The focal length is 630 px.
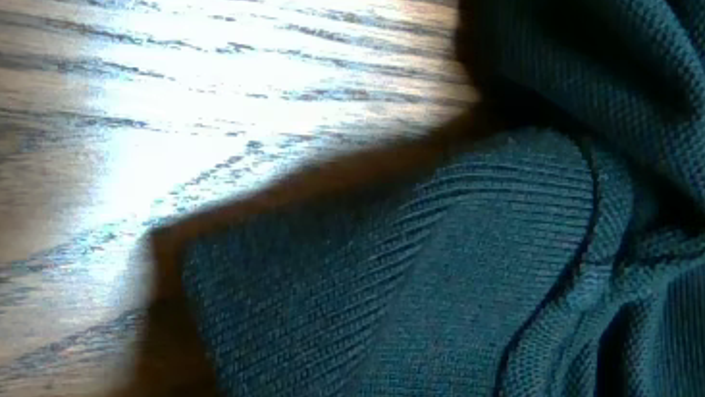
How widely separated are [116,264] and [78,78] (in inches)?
0.96

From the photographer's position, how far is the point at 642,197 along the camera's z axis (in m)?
0.120

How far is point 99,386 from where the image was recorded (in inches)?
3.18

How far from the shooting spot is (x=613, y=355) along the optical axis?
0.416 feet

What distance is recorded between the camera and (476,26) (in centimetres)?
10.3

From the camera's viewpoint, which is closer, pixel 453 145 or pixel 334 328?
pixel 334 328

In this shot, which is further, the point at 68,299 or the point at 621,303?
the point at 621,303

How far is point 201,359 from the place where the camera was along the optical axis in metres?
0.087

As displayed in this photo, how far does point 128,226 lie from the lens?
80 mm

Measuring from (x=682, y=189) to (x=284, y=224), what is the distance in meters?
0.073

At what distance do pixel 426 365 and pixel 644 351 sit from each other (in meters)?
0.053

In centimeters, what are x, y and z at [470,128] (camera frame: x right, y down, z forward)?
(1.9, -1.2, 10.5)

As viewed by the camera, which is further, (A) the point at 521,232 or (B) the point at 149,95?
(A) the point at 521,232

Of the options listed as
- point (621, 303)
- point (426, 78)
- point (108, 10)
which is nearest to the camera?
point (108, 10)

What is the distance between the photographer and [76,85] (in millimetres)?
74

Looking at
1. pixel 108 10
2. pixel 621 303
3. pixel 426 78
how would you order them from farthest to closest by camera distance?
pixel 621 303 → pixel 426 78 → pixel 108 10

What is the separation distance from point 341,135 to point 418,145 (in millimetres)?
14

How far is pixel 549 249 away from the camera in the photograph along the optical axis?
0.362 ft

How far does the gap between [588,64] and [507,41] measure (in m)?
0.014

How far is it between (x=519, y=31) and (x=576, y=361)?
0.202 ft

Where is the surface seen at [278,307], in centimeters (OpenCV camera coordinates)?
(-1.0, 1.4, 7.9)

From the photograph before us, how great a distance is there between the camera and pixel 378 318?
0.085 metres

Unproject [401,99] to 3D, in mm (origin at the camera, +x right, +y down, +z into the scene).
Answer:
(7, -15, 98)
